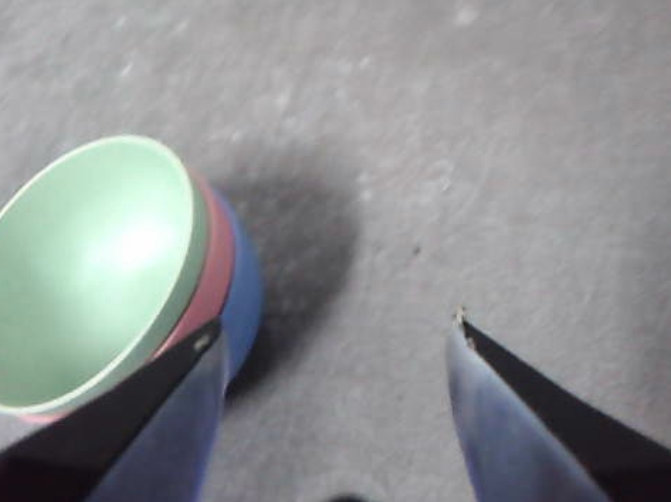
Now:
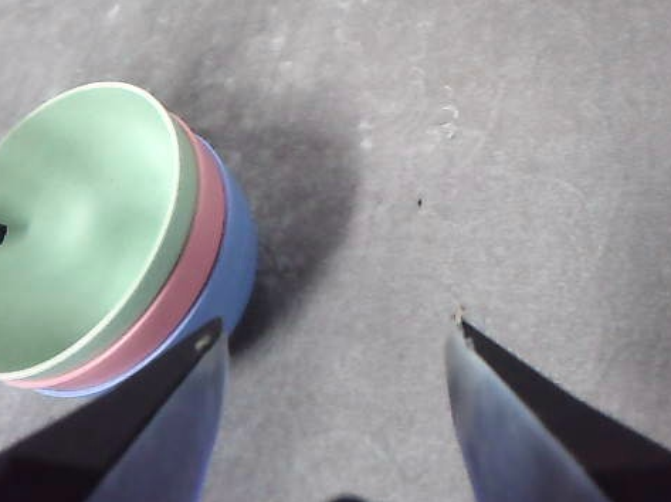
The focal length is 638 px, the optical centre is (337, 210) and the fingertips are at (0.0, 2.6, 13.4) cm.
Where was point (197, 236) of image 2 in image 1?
[208, 277]
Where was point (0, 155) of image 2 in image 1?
[20, 201]
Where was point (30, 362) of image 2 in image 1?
[46, 397]
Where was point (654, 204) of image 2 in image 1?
[637, 254]
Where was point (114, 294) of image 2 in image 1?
[128, 333]
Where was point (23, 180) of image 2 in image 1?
[41, 226]
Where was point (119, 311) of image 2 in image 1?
[133, 349]
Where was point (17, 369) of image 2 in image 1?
[33, 403]
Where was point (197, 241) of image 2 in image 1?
[208, 282]
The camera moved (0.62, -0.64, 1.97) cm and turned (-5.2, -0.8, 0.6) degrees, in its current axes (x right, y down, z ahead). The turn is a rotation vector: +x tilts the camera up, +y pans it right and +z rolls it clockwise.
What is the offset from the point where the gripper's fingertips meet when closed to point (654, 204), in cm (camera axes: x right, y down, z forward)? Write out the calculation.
In image 1: (637, 254)
Lens distortion: small, but there's too little parallax to triangulate reliably
Depth by eye ≈ 29.1 cm
Right of the camera = (x - centre x) · depth / focal length = (654 - 337) · 29.1 / 638 = 14.5 cm
Down from the camera = (y - centre y) · depth / focal length = (204 - 210) · 29.1 / 638 = -0.3 cm
From the fingertips = (right, down, depth) - fingertips = (14.5, -0.3, 29.1) - (0.0, 2.6, 13.4) = (14.5, -2.9, 15.7) cm
Would closing now pinch that exact spot? no
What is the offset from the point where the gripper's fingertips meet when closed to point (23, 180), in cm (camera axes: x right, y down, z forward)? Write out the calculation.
In image 1: (41, 226)
Lens distortion: small
Without the rotation = (41, 226) rotated by (5.2, 0.8, -0.6) degrees = (51, 171)
Disparity in x = 51 - 23 = 28 px
Pixels from centre = 51 - 337 = -286 px
Depth = (focal length · move right - pixels from centre · move ahead) / disparity = (638 · 0.62 - (-286) · 1.97) / 28 = (395.56 - (-563.42)) / 28 = 958.98 / 28 = 34.2 cm
Right of the camera = (x - centre x) · depth / focal length = (23 - 337) · 34.2 / 638 = -16.8 cm
Down from the camera = (y - centre y) · depth / focal length = (180 - 210) · 34.2 / 638 = -1.6 cm
From the fingertips = (right, down, depth) - fingertips = (-16.8, -1.6, 34.2) - (0.0, 2.6, 13.4) = (-16.8, -4.2, 20.8) cm
Would closing now pinch that exact spot? no
